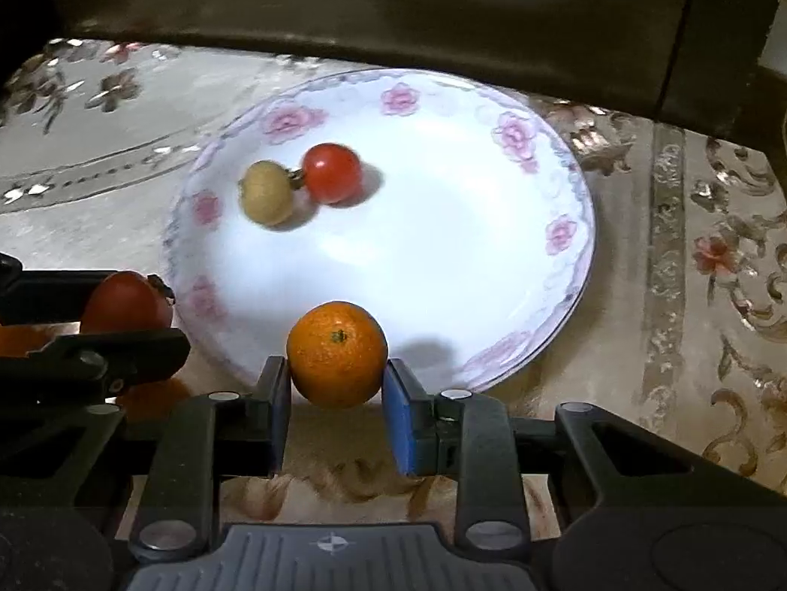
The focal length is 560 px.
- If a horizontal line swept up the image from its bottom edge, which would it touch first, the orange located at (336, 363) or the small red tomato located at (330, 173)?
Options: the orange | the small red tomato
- the orange
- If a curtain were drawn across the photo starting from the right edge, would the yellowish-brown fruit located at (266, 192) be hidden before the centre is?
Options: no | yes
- no
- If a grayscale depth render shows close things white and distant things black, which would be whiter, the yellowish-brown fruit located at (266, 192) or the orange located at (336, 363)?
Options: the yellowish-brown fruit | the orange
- the orange
